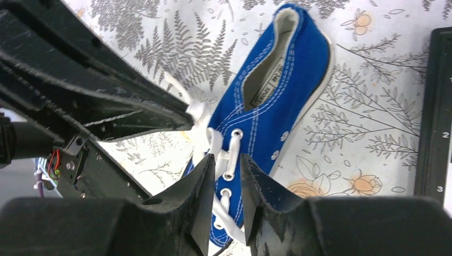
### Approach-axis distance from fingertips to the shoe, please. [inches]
1.7 in

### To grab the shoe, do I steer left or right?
right

